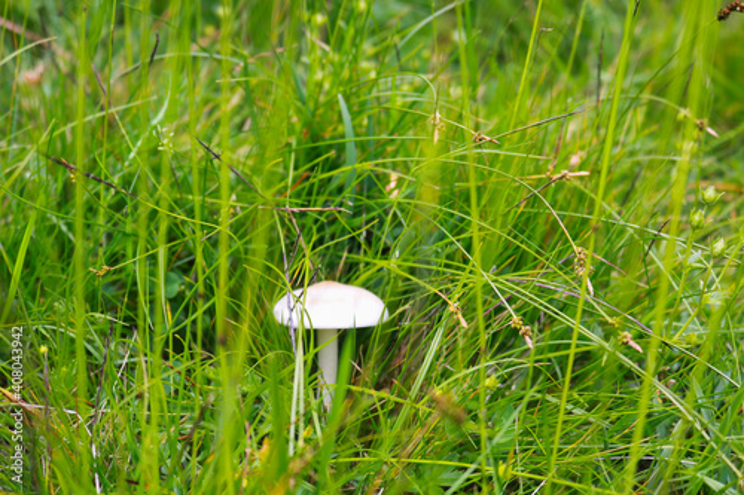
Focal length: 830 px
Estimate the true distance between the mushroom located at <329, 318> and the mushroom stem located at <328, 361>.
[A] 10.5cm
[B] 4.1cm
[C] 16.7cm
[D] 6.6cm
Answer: [B] 4.1cm
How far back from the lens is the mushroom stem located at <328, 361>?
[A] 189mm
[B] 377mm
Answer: [B] 377mm
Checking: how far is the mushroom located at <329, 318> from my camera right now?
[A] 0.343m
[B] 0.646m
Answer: [A] 0.343m
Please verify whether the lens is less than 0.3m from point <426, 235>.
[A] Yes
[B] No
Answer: [B] No
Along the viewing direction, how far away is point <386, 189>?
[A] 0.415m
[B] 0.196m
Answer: [A] 0.415m
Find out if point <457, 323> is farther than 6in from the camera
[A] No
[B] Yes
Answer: [B] Yes
